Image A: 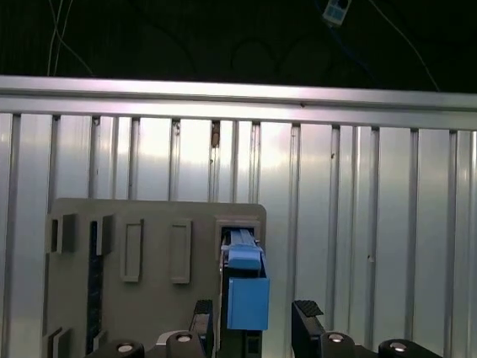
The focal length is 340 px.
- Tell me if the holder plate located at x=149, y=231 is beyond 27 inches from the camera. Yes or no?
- no
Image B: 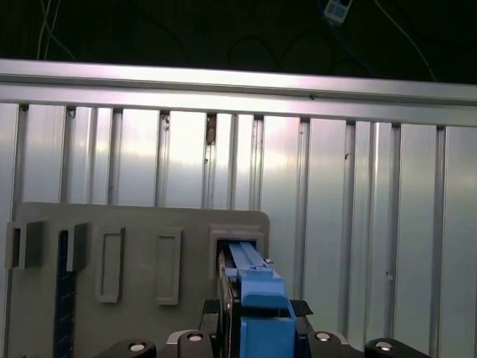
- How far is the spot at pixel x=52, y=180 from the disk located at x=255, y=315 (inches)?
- approximately 9.0 inches
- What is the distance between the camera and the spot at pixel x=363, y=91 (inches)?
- approximately 11.4 inches
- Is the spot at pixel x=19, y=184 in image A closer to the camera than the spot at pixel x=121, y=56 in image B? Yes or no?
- yes
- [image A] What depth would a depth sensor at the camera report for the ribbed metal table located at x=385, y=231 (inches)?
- approximately 13.1 inches
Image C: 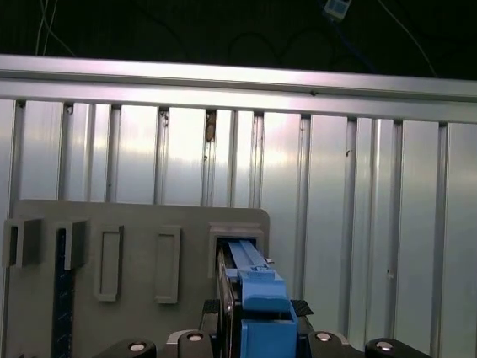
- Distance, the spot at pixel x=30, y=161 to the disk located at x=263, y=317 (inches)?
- approximately 9.7 inches
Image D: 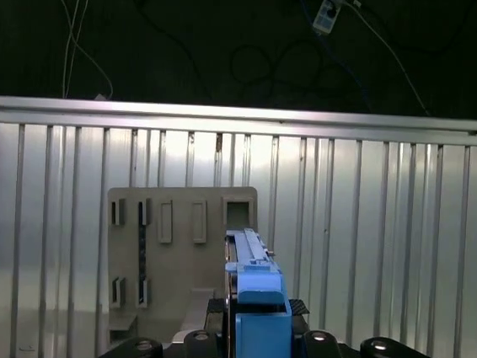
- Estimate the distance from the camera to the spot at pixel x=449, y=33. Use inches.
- approximately 52.5 inches
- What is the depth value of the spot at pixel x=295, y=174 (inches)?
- approximately 18.7 inches
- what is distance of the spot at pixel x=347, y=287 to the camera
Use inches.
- approximately 18.7 inches
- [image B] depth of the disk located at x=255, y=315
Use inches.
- approximately 4.9 inches
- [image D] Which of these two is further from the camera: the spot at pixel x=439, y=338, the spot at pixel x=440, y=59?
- the spot at pixel x=440, y=59
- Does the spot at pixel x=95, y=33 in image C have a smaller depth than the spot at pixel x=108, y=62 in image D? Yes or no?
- yes
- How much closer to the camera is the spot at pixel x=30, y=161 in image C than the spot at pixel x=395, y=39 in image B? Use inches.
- 34.7 inches
